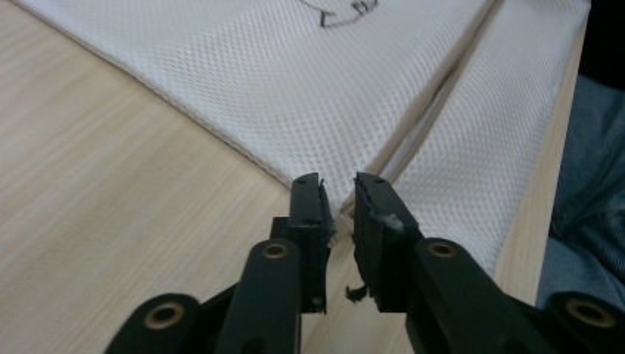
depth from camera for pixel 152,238 Approximately 13.8 cm.
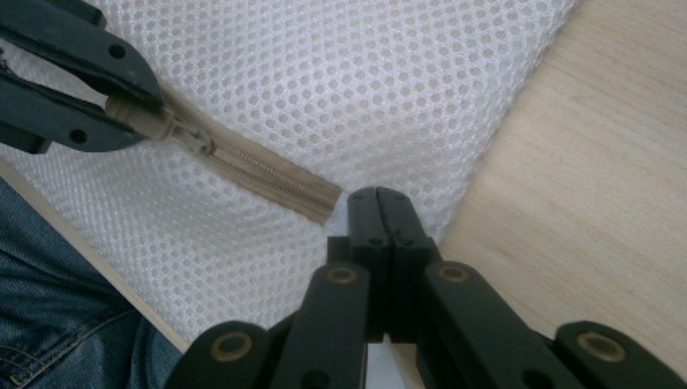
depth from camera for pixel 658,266 Approximately 9.2 cm.
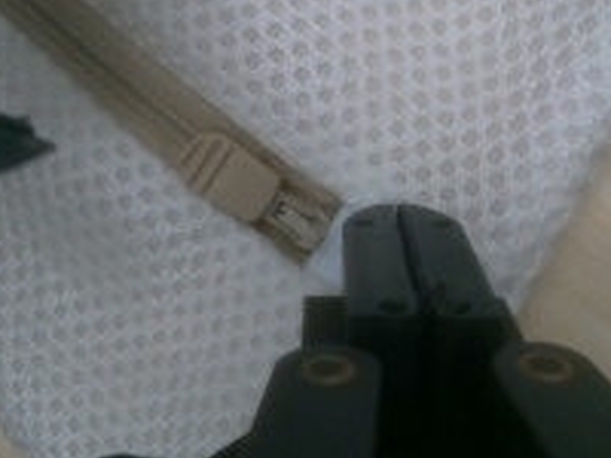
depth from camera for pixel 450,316 Approximately 6.8 cm.
